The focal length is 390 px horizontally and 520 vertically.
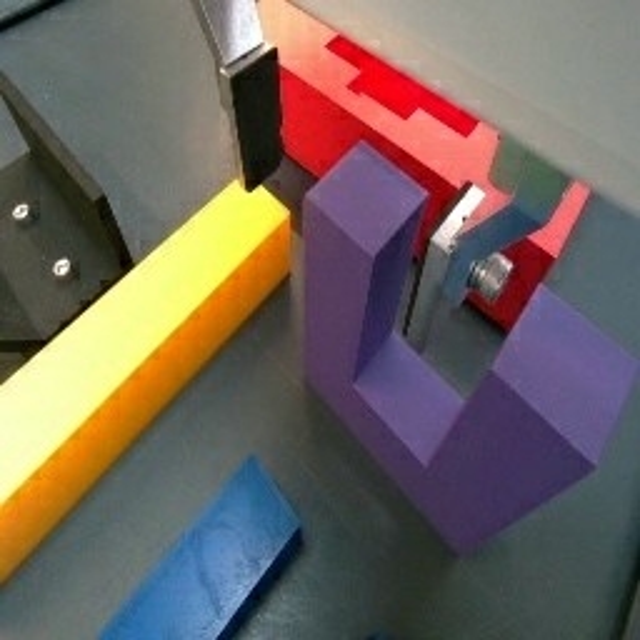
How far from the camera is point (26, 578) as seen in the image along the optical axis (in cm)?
16.9

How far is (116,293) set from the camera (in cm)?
18.8

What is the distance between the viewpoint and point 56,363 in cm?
17.2

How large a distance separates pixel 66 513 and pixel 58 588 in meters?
0.024

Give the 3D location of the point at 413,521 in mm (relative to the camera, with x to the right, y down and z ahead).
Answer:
(47, 71, 182)

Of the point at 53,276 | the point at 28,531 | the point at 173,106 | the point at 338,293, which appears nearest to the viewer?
the point at 338,293

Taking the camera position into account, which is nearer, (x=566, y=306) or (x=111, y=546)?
(x=566, y=306)

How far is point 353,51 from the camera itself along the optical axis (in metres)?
0.276

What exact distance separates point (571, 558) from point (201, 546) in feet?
0.537

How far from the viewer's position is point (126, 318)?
0.597ft

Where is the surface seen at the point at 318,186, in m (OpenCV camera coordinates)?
(0.002, -0.034, 0.131)

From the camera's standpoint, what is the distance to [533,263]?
0.188m

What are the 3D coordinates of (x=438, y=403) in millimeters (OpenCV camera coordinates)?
(55, 27, 169)

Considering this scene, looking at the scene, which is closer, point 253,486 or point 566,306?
point 566,306

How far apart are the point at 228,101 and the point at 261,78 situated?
1.2cm

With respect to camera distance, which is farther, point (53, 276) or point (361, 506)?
point (53, 276)

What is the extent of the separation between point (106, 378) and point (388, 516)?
13.6 cm

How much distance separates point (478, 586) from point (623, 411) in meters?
0.112

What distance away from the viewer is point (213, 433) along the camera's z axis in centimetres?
19.8

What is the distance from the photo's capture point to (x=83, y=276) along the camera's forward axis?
23.0cm

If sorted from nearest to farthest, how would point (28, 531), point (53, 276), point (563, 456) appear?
point (563, 456), point (28, 531), point (53, 276)

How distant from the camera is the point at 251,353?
21.7cm

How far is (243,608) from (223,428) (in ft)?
0.223
